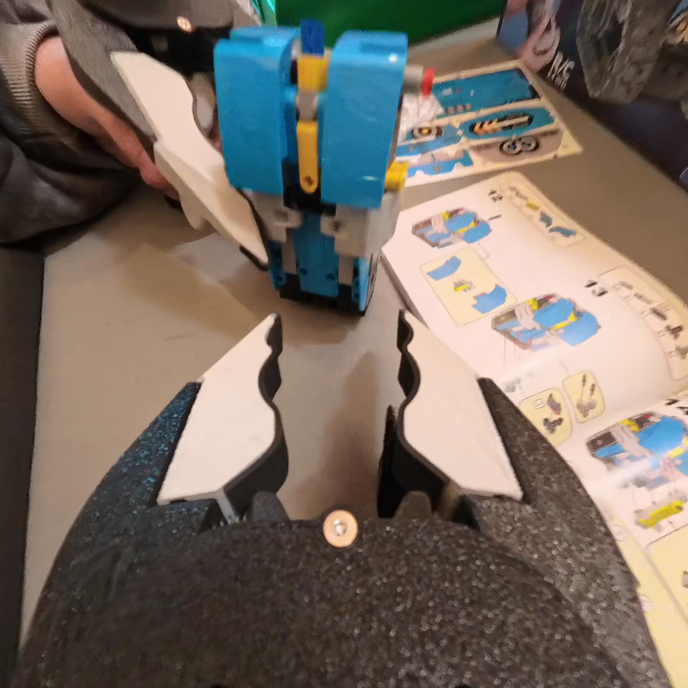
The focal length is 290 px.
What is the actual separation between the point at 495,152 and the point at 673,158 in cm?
11.7

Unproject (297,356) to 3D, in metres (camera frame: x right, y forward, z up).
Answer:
(-0.030, 0.186, -0.008)

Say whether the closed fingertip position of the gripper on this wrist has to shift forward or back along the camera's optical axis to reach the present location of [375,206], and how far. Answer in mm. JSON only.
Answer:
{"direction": "back", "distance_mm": 48}

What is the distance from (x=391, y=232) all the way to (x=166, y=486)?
13.1 cm

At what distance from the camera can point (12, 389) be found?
0.180 metres

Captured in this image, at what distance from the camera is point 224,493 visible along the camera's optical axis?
61 millimetres

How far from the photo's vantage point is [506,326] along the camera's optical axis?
0.548 ft

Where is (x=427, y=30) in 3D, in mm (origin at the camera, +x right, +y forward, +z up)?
(86, 295, 321)

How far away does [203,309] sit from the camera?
0.205 m

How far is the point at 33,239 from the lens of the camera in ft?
0.771

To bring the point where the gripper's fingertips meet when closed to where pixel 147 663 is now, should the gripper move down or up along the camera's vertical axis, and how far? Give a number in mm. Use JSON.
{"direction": "down", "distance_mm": 57}

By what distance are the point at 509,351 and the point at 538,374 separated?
1.8 centimetres

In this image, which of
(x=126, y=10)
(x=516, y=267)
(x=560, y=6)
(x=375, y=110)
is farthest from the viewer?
(x=560, y=6)

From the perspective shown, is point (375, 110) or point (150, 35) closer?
point (375, 110)

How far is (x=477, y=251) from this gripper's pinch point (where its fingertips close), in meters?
0.112

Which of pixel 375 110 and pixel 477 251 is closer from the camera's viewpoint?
pixel 375 110

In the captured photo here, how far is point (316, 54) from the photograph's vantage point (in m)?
0.094

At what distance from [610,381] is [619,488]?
0.051 m

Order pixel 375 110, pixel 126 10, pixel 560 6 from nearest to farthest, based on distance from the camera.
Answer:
pixel 375 110 → pixel 126 10 → pixel 560 6

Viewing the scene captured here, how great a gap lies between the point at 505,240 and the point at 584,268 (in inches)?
1.91

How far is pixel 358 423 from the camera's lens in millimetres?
168

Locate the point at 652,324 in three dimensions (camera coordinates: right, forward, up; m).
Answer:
(0.165, 0.154, 0.010)

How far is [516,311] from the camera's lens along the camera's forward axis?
0.559ft

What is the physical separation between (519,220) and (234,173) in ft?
0.625

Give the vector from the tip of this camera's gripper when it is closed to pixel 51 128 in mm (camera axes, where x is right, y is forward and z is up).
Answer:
(-191, 37, 127)

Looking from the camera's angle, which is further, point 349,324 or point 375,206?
point 349,324

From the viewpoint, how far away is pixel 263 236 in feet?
0.464
